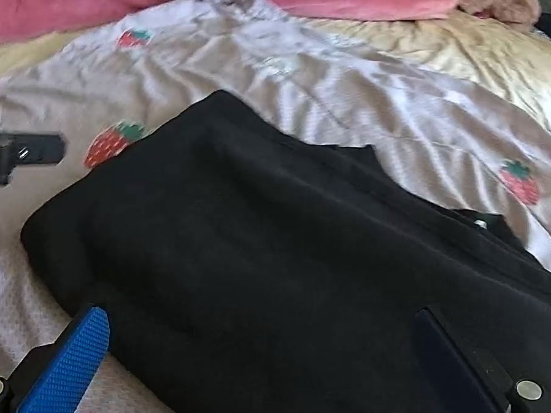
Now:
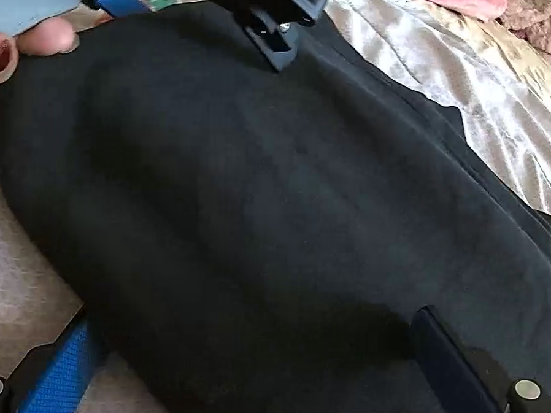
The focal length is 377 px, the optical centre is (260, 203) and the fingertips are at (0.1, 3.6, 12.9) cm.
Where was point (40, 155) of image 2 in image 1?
[66, 275]
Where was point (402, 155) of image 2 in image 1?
[295, 215]
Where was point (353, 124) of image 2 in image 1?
[254, 200]
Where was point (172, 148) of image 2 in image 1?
[134, 254]
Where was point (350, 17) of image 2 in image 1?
[281, 88]
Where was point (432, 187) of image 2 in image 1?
[319, 234]
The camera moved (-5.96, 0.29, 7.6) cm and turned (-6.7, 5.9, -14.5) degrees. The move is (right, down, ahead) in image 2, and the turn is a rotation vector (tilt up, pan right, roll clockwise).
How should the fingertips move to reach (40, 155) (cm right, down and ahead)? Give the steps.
Same point in image 1: (66, 275)
Lens distortion: too large to triangulate
Estimated depth ≈ 10.9 cm
Right of the camera ≈ -7.3 cm
Down from the camera ≈ -1.6 cm
Offset = (right, down, depth) − fingertips = (-7.3, -1.6, 10.9) − (0.1, 3.6, 12.9) = (-7.4, -5.2, -2.0) cm
If I closed now, would that point be between the fingertips? no
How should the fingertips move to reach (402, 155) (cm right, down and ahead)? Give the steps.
Same point in image 1: (295, 215)
Lens distortion: small
Corrected for the turn = (295, 215) rotated by (6.7, -5.9, 14.5) degrees = (258, 175)
Shift in x = 258 − 402 = -144 px
Pixels from centre = 258 − 260 = -2 px
Depth = (focal length × move right − pixels from centre × move ahead) ÷ shift = (377 × (-5.96) − (-2) × 7.6) ÷ (-144) = (-2246.92 − (-15.2)) ÷ (-144) = -2231.72 ÷ (-144) = 15.5 cm
Right of the camera ≈ 6.2 cm
Down from the camera ≈ -2.1 cm
Offset = (right, down, depth) − fingertips = (6.2, -2.1, 15.5) − (0.1, 3.6, 12.9) = (6.1, -5.7, 2.6) cm
If I closed now, would that point be between the fingertips? no
